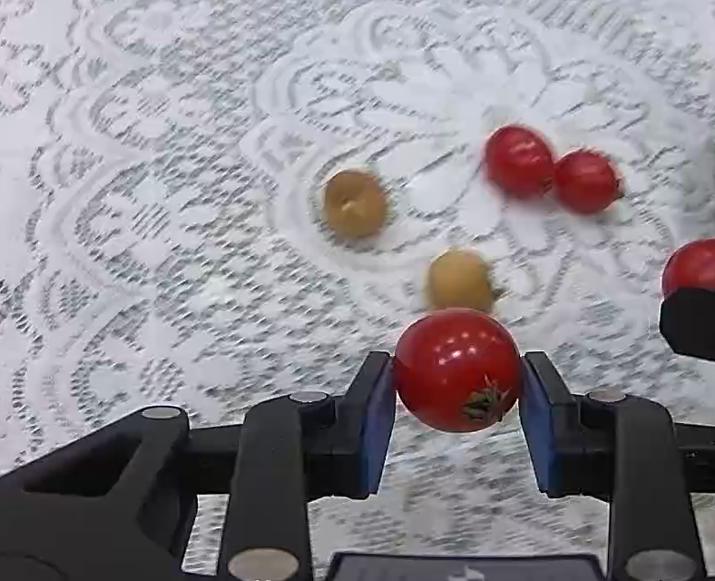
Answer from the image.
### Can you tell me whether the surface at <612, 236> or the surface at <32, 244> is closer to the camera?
the surface at <32, 244>

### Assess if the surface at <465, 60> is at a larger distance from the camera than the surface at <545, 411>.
yes

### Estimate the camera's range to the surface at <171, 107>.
roughly 0.310 m

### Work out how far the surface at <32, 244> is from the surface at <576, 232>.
roughly 0.237 m

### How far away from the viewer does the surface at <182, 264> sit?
roughly 0.259 m

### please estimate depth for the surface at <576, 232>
roughly 0.297 m

